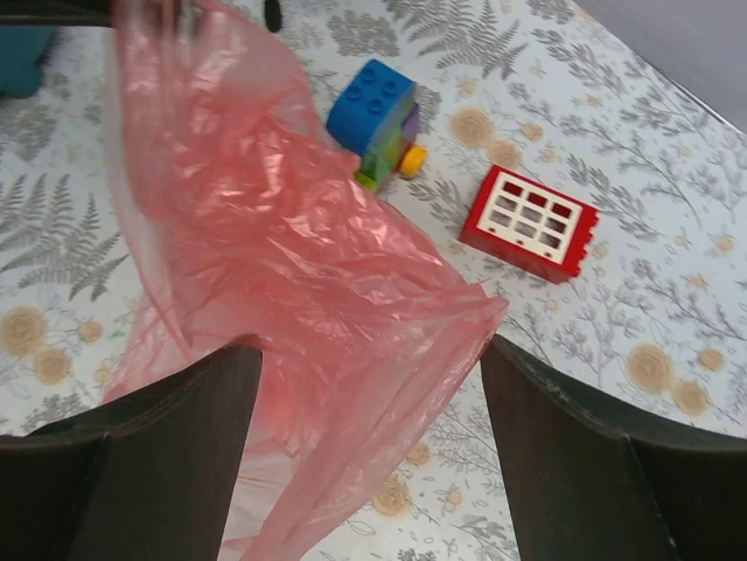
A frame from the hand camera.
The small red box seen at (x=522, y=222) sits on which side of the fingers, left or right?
My answer: right.
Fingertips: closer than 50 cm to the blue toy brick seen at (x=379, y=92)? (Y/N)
Y.
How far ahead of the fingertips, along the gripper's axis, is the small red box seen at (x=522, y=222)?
It's 19.9 cm.
